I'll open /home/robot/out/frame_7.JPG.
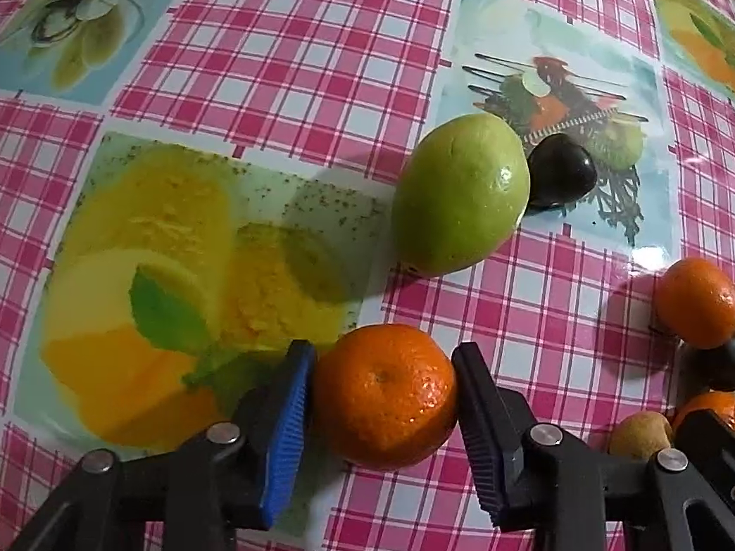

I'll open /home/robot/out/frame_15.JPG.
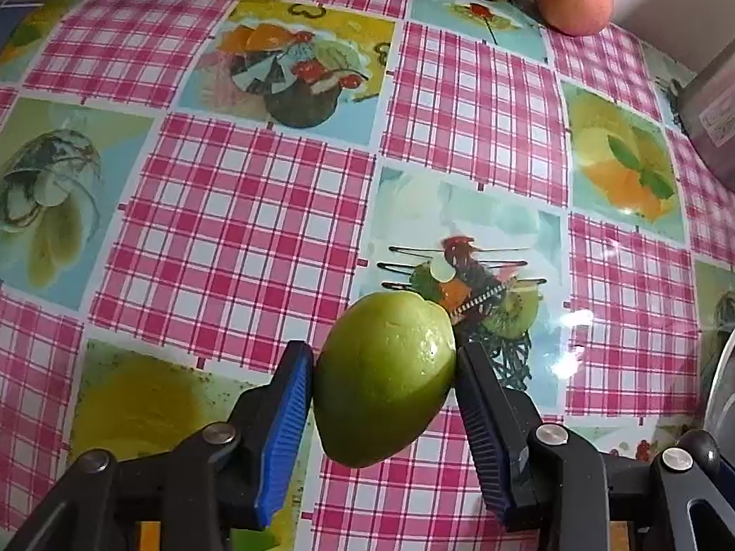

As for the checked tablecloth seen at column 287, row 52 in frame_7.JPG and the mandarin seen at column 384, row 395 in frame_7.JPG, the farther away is the checked tablecloth.
